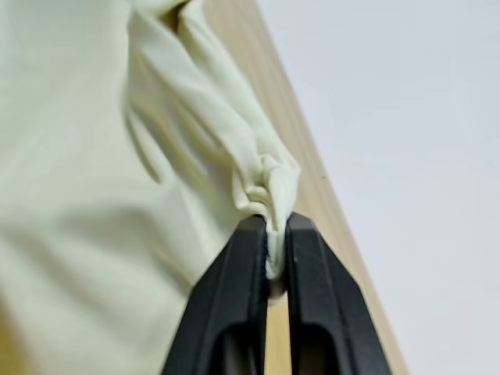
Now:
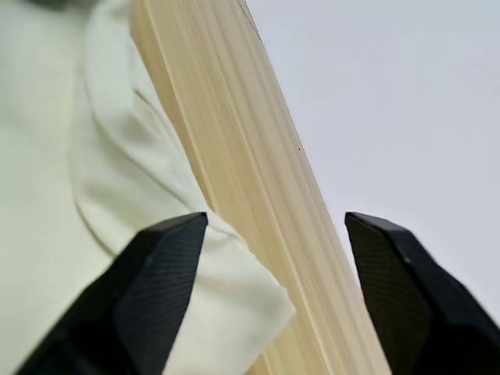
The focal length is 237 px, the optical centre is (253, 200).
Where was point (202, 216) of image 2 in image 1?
on the gripper
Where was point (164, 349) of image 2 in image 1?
on the gripper
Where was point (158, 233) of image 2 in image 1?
on the gripper
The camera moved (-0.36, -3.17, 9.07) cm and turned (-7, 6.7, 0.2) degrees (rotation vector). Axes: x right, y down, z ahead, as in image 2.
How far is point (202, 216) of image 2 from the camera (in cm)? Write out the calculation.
Match in image 1: it moves with the camera, so can't triangulate
Depth by eye ~ 9.4 cm
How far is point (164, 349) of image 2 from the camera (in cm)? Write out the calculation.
Match in image 1: it moves with the camera, so can't triangulate
Depth by eye ~ 6.9 cm
